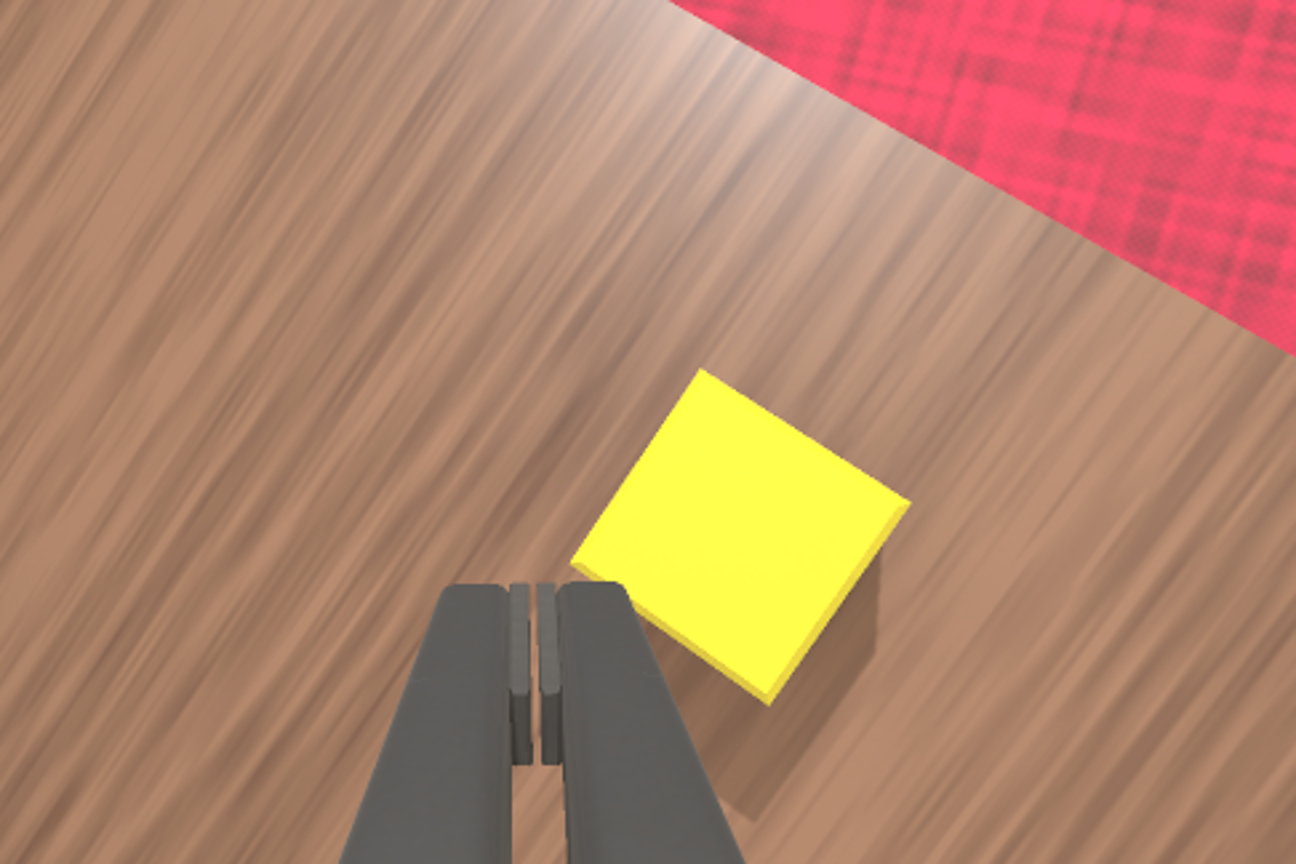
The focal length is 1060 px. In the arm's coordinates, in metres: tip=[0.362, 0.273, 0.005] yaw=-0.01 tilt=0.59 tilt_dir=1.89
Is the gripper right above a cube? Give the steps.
Cube: pixel (740, 534)
Where the gripper would land: (628, 571)
Gap right in the picture: about 0.020 m
Gap up in the picture: about 0.007 m
Picture right, in the arm's axes = (cos(yaw), sin(yaw)) = (cos(-0.01), sin(-0.01)) = (1.000, -0.010)
Picture up, in the arm's axes = (-sin(yaw), cos(yaw)) = (0.010, 1.000)
Move = gap right * picture right + gap up * picture up = 0.020 * (1.000, -0.010) + 0.007 * (0.010, 1.000) = (0.020, 0.007) m
Target = tip + move = (0.362, 0.273) + (0.020, 0.007) = (0.382, 0.280) m
Distance to move = sqrt(0.020^2 + 0.007^2) = 0.021 m
Lined up (within 0.02 m)? 0.021 >= 0.02, so no
